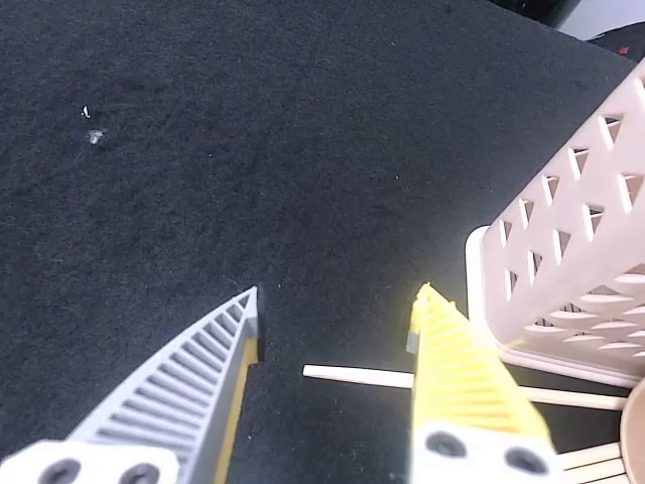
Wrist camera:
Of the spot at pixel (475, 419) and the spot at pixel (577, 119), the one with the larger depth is the spot at pixel (577, 119).
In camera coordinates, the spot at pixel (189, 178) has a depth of 23 cm.
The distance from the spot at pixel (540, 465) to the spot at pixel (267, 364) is 13 cm.
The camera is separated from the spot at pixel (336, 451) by 17 cm.
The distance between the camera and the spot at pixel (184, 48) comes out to 28 cm.
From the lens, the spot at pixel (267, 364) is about 19 cm away.
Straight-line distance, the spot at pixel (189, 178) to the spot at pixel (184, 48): 10 cm.
